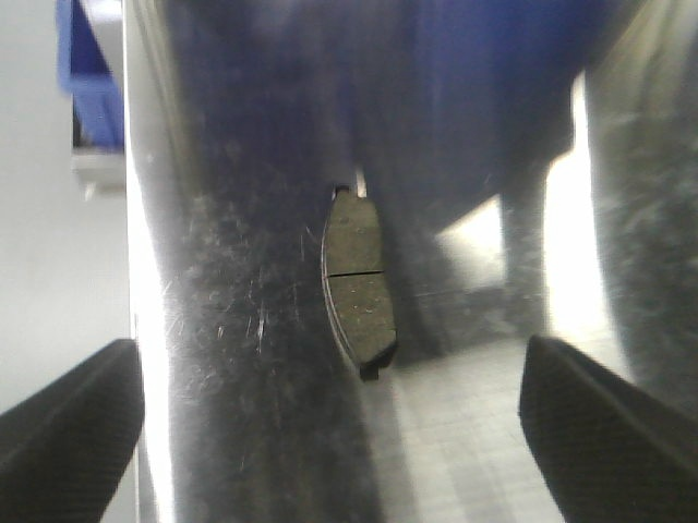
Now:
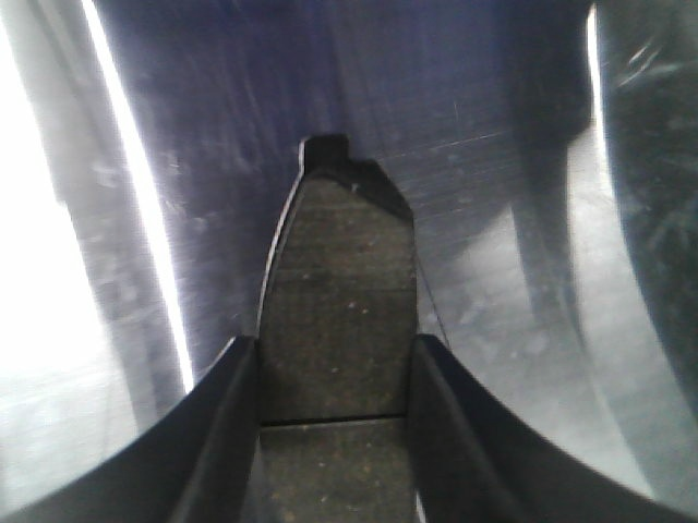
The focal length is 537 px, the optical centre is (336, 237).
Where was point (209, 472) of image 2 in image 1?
on the gripper
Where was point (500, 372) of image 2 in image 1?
[513, 308]
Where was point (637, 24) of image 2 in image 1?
[610, 84]
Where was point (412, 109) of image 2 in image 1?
[447, 125]
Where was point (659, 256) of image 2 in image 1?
[633, 238]
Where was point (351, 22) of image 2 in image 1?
[404, 68]
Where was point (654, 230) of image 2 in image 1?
[629, 220]
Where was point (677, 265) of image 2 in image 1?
[648, 245]
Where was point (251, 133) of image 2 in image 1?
[330, 131]
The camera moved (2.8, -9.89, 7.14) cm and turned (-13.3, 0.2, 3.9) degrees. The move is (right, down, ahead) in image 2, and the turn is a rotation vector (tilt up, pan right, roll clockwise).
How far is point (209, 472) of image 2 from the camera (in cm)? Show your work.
In image 1: it moves with the camera, so can't triangulate
Depth by eye ≈ 7.2 cm
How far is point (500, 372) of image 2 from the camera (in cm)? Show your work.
In image 1: (513, 308)
Lens distortion: small
With the camera's turn undone = (513, 308) rotated by (13.3, -0.2, -3.9) degrees = (511, 171)
Shift in y = 171 - 372 = -201 px
Pixels from centre = 171 - 237 = -66 px
Depth = (focal length × move down - pixels from centre × move ahead) / shift = (537 × (-9.89) - (-66) × 7.14) / (-201) = (-5310.93 - (-471.24)) / (-201) = -4839.69 / (-201) = 24.1 cm
